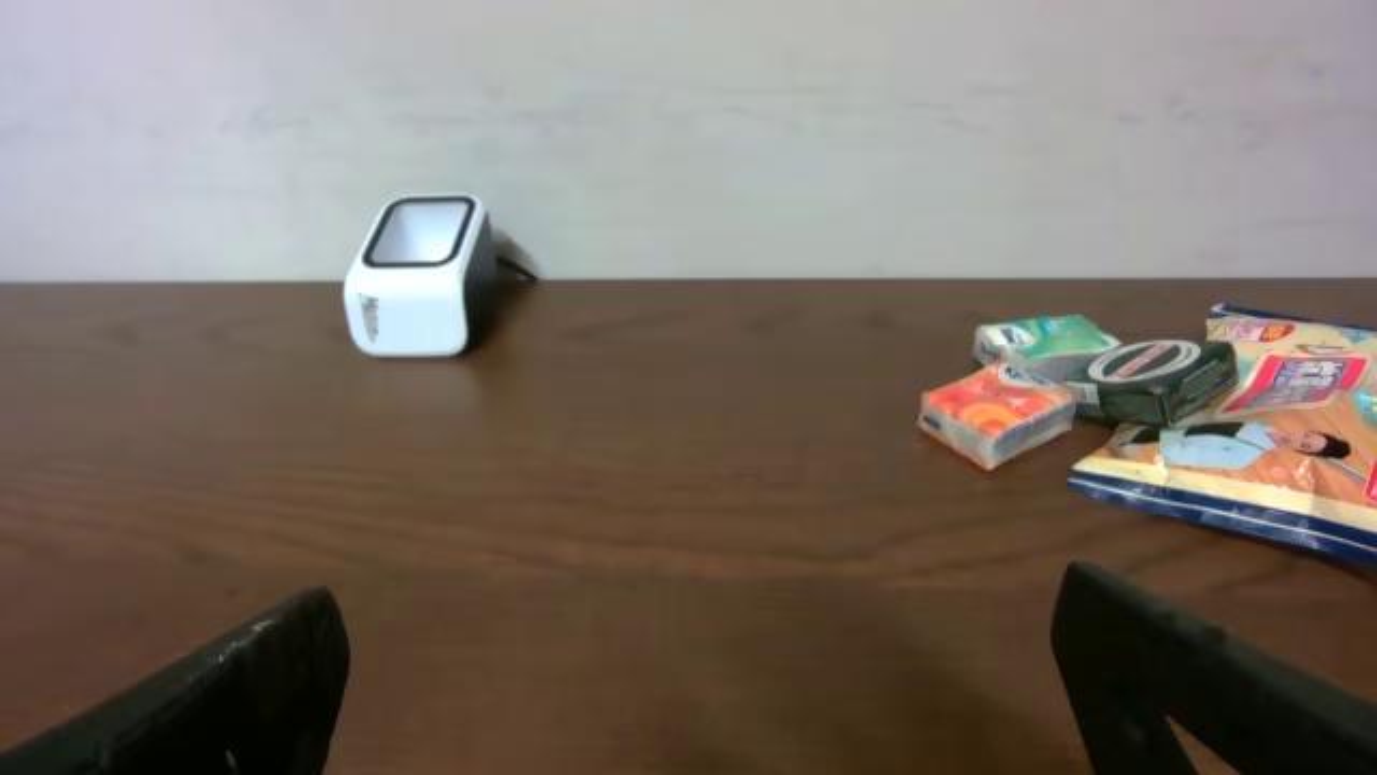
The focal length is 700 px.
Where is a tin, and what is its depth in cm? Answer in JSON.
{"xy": [1160, 379], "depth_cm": 37.0}
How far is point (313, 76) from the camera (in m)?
0.551
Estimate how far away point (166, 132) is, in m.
0.585
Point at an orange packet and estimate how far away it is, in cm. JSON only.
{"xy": [997, 412], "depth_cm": 37.8}
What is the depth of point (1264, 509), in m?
0.311
